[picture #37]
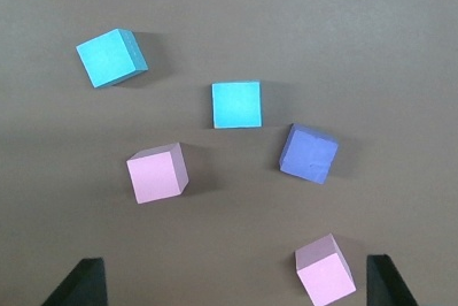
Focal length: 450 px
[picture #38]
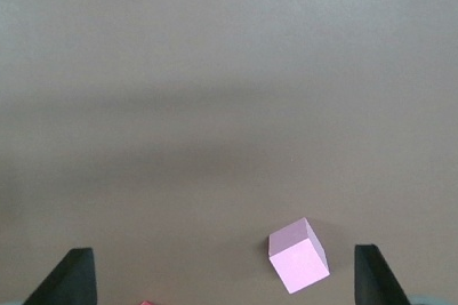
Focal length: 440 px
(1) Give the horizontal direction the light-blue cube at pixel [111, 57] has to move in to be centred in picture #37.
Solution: right
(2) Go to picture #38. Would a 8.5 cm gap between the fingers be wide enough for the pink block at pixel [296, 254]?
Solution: yes
